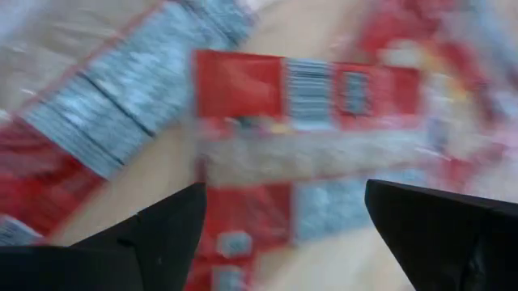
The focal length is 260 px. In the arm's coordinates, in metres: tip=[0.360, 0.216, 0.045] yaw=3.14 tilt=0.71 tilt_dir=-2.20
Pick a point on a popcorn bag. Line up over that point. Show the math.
Popcorn bag: pixel (74, 136)
Spot straight below the gripper: (252, 196)
Offset right in the image ≈ -0.082 m
Offset up in the image ≈ 0.023 m
Image right, in the arm's axes = (cos(yaw), sin(yaw)) = (cos(3.14), sin(3.14)) = (-1.000, 0.002)
Image up, in the arm's axes = (-sin(yaw), cos(yaw)) = (-0.002, -1.000)
Move = offset right × image right + offset up × image up = -0.082 × (-1.000, 0.002) + 0.023 × (-0.002, -1.000) = (0.082, -0.023) m
Target = tip + move = (0.360, 0.216) + (0.082, -0.023) = (0.442, 0.193) m
Length of the move = √(0.082² + (-0.023)²) = 0.085 m
Already lined up (within 0.02 m)? 0.085 ≥ 0.02, so no
